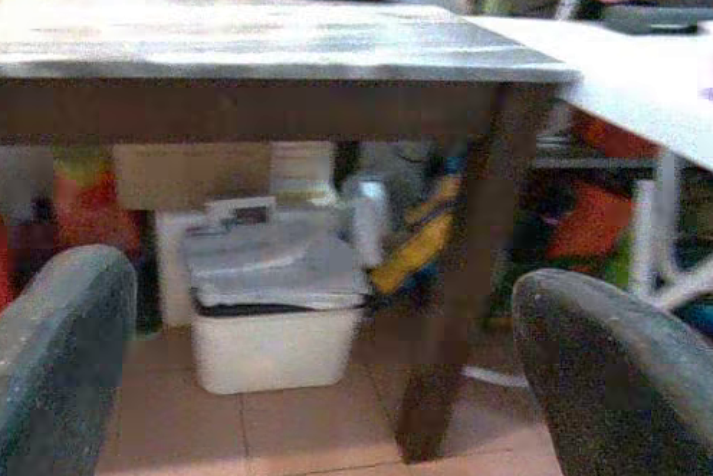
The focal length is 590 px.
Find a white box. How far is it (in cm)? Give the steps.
Location: (301, 348)
Opposite edges: (195, 353), (350, 349)
Span in pixels = √((350 - 195)² + (353 - 349)²) = 155 px
Actual span ≈ 28.5 cm
Distance from the camera = focal length · actual span / span in pixels = 590 · 28.5 / 155 = 108.5 cm
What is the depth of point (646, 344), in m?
0.071
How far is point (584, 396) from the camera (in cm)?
8.1
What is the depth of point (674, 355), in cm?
6.8
